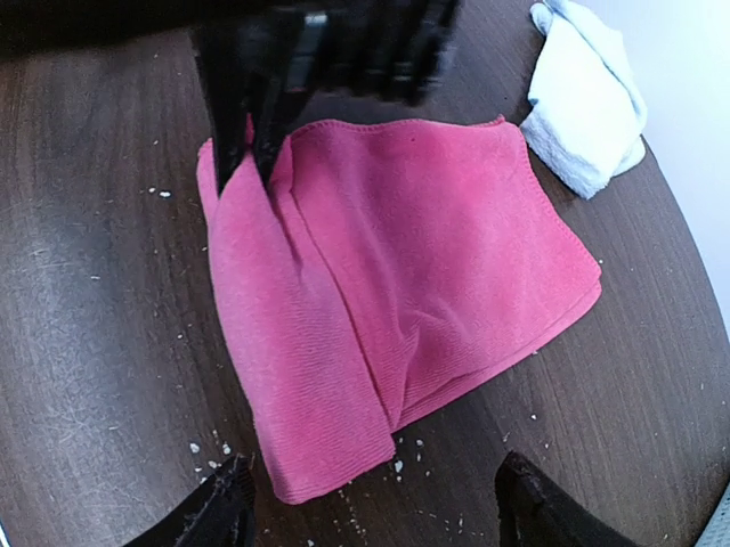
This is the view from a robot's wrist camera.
**Question:** Which one is deeper in the image, pixel x=142, y=376 or pixel x=586, y=180? Return JSON.
**Answer:** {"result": "pixel x=586, y=180"}

**Question:** camera to pixel x=310, y=343 distance pls
In m, please. A rough figure will do. Return JSON.
**Answer:** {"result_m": 0.13}

**Question:** Next: pixel x=264, y=352 or pixel x=653, y=365, which is closer to the camera? Return JSON.
**Answer:** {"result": "pixel x=264, y=352"}

**Question:** Depth to pixel x=220, y=181, please. In m, please. A rough figure will do. Return JSON.
**Answer:** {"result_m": 0.14}

**Question:** Give me the depth of pixel x=626, y=229. In m, please. A rough figure will do. Return JSON.
**Answer:** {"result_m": 0.31}

**Question:** Compute the norm of the vector from pixel x=310, y=343 to pixel x=586, y=180. In m, please. A rough figure will do. Return JSON.
**Answer:** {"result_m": 0.26}

